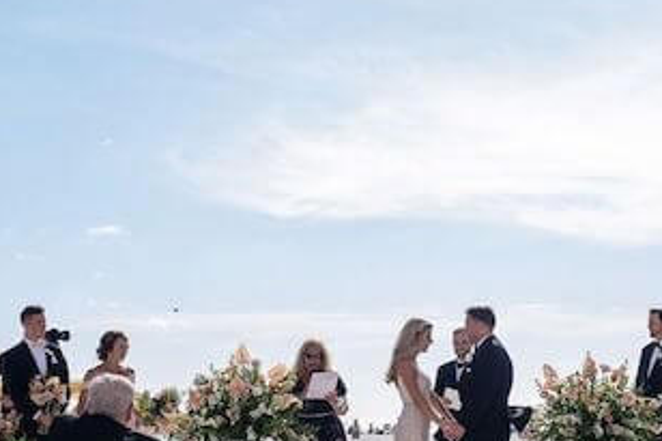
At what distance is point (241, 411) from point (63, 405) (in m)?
1.98

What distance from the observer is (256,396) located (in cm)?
1463

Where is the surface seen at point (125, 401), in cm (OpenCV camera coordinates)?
(-135, 119, 959)

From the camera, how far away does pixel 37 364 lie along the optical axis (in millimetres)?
15436

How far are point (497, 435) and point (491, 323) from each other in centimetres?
112

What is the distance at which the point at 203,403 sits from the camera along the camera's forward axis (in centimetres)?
1476

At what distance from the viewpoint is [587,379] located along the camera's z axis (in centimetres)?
1515

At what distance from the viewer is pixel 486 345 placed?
1427 cm

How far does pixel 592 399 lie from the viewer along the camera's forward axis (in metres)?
14.9

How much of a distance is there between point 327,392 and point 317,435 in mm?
464

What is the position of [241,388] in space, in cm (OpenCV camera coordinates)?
(-90, 169, 1462)

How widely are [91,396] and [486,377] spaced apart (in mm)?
5537

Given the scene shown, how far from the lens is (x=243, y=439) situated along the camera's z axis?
48.1 ft

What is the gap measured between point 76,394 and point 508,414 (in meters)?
4.32

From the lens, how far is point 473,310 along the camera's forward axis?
14299 millimetres

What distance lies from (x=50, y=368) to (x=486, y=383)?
15.5ft

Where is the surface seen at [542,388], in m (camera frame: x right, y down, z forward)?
(2.27, 1.80, 15.32)

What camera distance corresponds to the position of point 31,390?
14944mm
